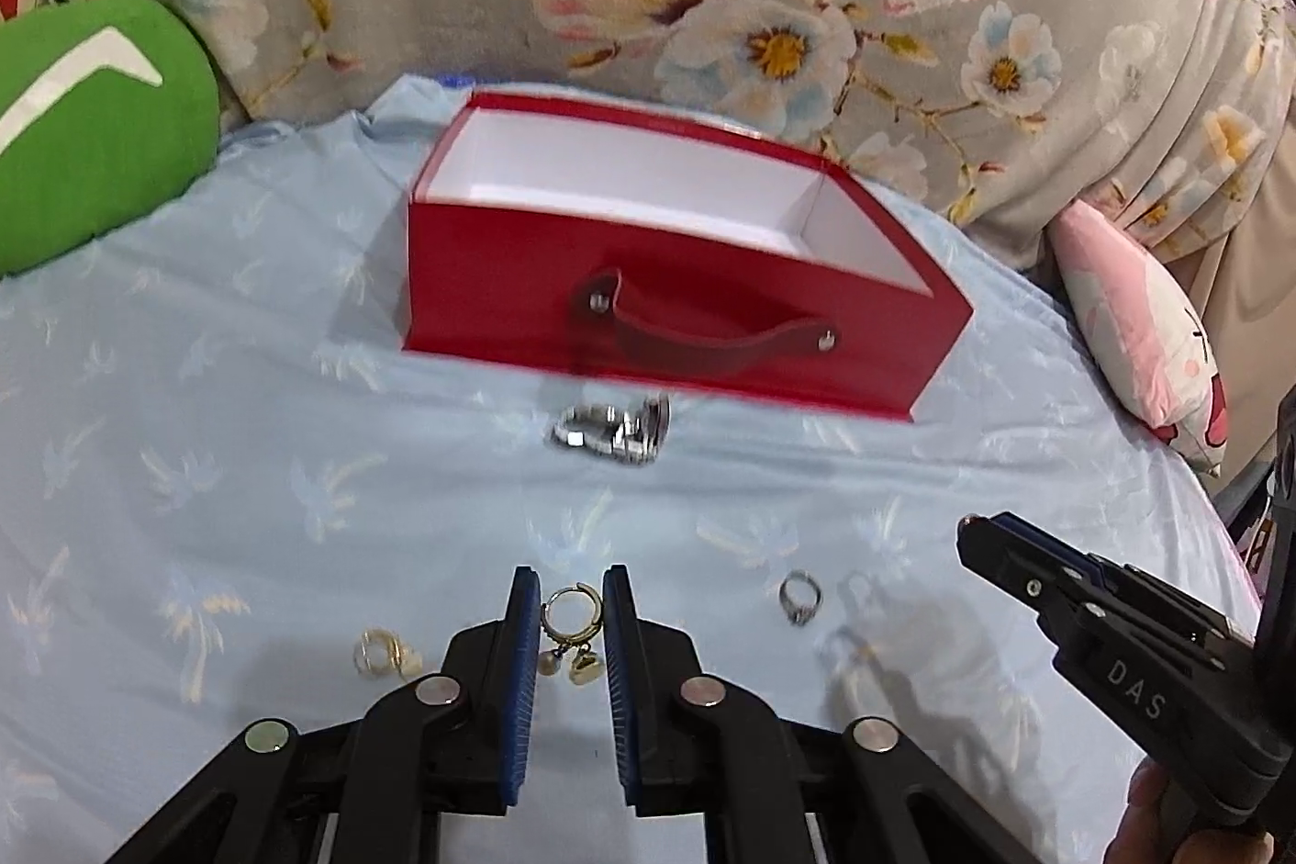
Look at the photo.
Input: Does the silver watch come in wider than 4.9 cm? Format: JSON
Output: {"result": false}
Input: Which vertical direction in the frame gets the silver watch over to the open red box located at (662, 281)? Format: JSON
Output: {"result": "up"}
